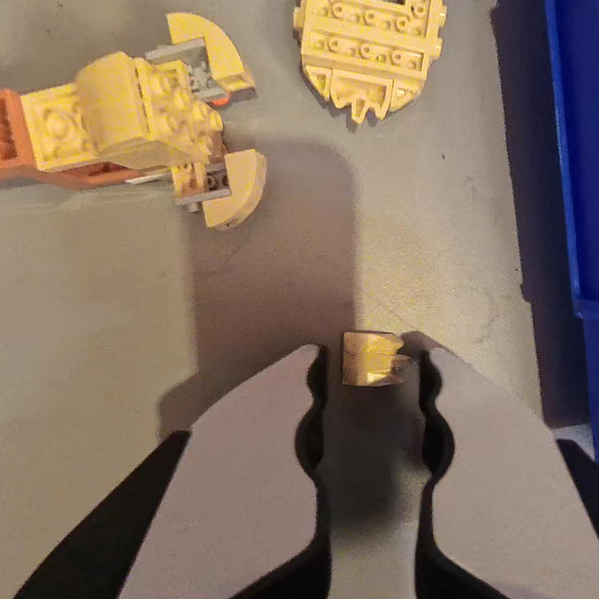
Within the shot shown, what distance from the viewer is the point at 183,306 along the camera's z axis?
0.15 metres

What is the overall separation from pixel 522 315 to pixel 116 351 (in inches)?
4.90

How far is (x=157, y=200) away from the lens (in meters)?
0.15

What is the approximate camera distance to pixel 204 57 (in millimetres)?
137

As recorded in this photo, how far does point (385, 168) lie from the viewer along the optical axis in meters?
0.15

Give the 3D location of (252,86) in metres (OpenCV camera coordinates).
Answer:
(-0.010, -0.052, 0.139)

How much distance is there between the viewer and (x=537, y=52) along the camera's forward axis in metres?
0.14

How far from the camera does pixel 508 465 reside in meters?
0.08

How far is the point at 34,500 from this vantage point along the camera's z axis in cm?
15.4

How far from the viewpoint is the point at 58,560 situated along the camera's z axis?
0.07 metres

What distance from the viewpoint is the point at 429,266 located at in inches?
5.70

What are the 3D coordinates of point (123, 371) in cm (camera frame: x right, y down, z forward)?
(-5.1, 2.4, 15.2)

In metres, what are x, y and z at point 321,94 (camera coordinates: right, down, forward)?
(0.008, -0.052, 0.139)
